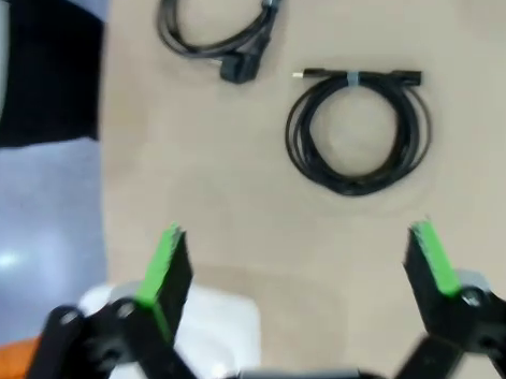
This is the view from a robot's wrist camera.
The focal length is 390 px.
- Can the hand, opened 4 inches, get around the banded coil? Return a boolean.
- False
